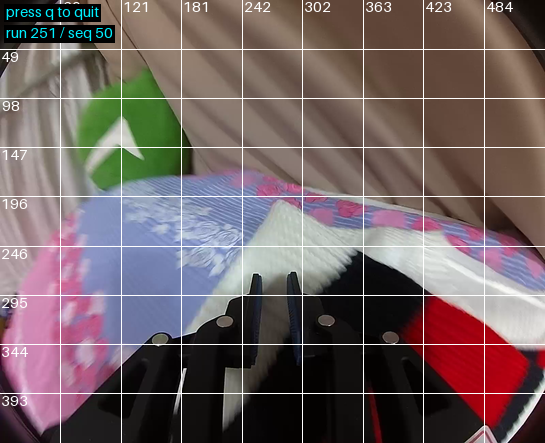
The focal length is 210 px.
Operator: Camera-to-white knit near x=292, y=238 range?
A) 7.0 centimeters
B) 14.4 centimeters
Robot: B)
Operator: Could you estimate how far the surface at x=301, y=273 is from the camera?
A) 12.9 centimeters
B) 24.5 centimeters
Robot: A)
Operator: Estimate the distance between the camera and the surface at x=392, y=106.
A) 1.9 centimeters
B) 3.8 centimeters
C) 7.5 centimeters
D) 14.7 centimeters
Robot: D)
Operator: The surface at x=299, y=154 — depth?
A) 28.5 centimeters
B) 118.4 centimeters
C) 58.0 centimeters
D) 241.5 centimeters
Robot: A)
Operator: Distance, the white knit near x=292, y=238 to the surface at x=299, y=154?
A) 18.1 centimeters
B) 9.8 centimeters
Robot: A)
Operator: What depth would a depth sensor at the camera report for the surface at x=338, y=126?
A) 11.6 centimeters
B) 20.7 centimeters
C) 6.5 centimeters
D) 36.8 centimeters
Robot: B)
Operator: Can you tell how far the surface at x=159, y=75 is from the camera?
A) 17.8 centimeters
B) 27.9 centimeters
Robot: B)
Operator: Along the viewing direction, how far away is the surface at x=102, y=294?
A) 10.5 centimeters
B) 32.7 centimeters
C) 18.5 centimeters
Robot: C)
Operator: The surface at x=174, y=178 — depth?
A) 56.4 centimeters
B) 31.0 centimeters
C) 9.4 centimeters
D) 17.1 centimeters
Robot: B)
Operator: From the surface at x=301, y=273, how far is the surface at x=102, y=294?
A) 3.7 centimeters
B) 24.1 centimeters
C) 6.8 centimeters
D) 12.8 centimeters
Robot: B)
